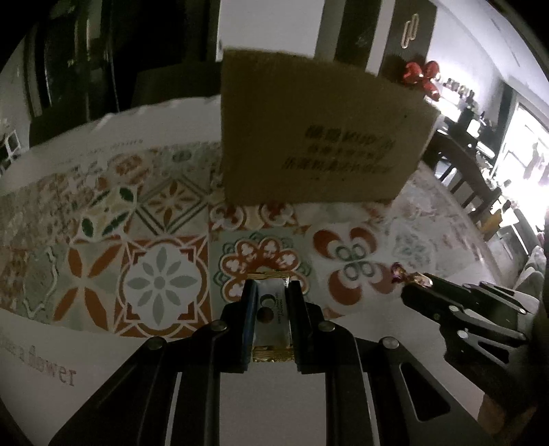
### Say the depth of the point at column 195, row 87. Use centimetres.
47.0 centimetres.

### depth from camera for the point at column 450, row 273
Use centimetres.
19.5 centimetres.

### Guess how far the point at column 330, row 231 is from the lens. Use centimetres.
21.4 centimetres.

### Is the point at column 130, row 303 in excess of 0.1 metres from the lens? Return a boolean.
True

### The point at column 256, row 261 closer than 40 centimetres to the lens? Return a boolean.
True

